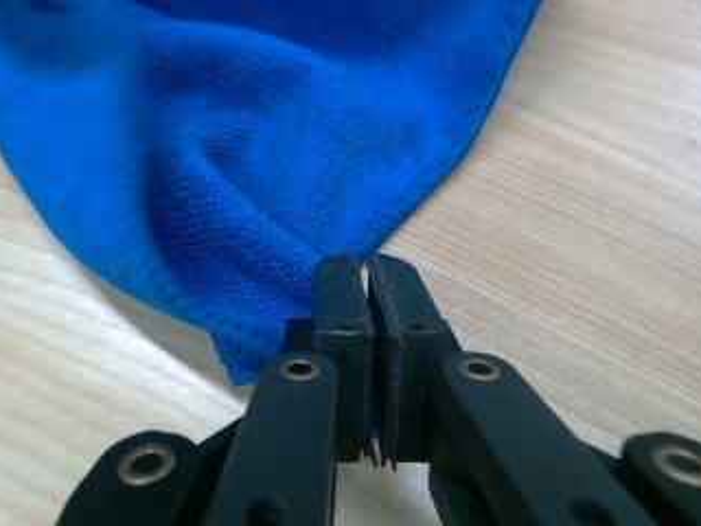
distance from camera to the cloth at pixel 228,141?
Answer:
Looks like 129 millimeters.
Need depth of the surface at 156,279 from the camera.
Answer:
The surface at 156,279 sits about 97 millimeters away.
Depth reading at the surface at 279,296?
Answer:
The surface at 279,296 sits about 103 millimeters away.
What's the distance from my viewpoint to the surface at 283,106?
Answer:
It's roughly 140 millimeters from the lens.
